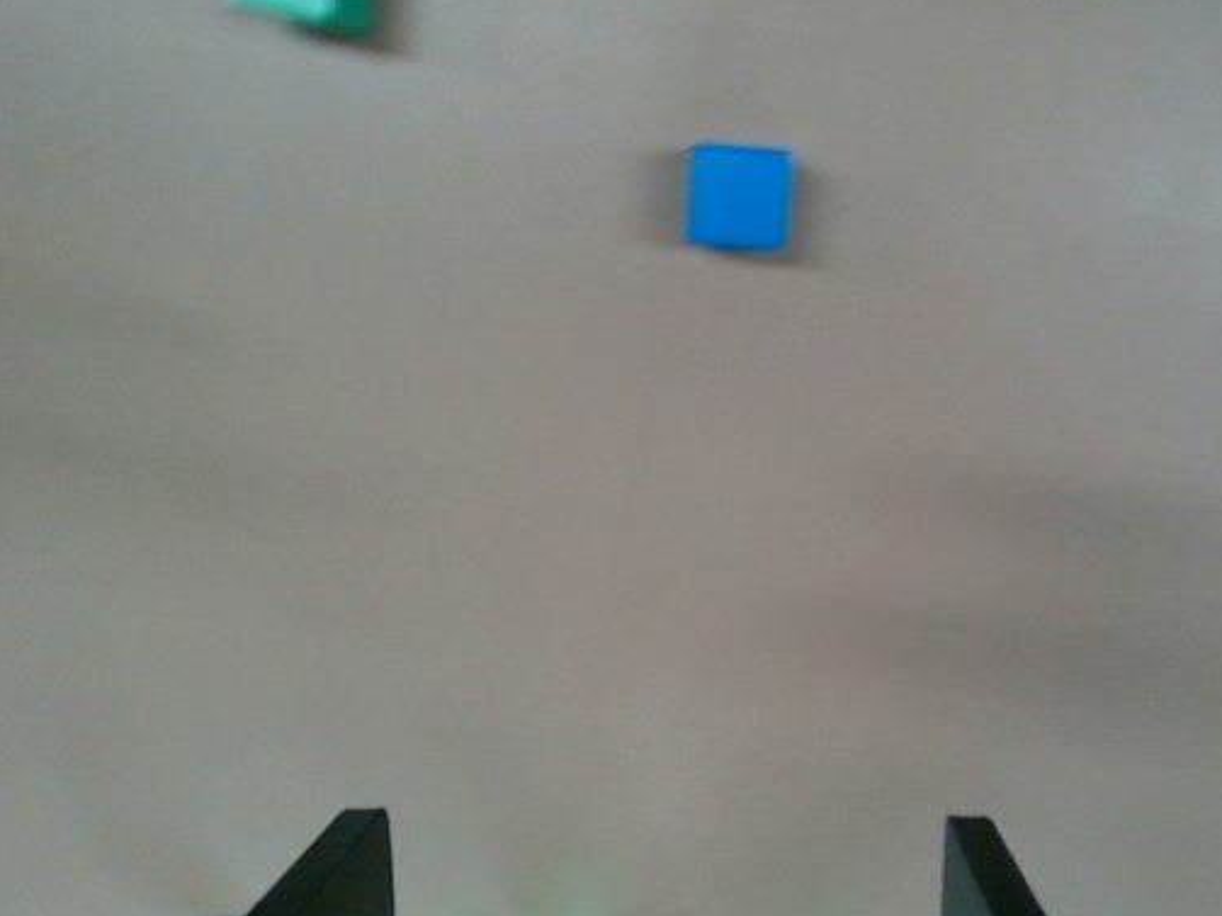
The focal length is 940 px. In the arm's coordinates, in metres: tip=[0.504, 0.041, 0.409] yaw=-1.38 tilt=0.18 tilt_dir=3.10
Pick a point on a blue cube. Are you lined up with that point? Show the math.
Blue cube: at (742, 183)
Where the gripper would land: (742, 396)
Error right in the picture ≈ 0.003 m
Error up in the picture ≈ 0.119 m
Picture right, in the arm's axes = (cos(yaw), sin(yaw)) = (cos(-1.38), sin(-1.38)) = (0.190, -0.982)
Picture up, in the arm's axes = (-sin(yaw), cos(yaw)) = (0.982, 0.190)
Move = error right × picture right + error up × picture up = 0.003 × (0.190, -0.982) + 0.119 × (0.982, 0.190) = (0.117, 0.020) m
Goal = tip + move = (0.504, 0.041) + (0.117, 0.020) = (0.621, 0.061) m
Length of the move = √(0.117² + 0.020²) = 0.119 m
Lined up (within 0.02 m)? 0.119 ≥ 0.02, so no
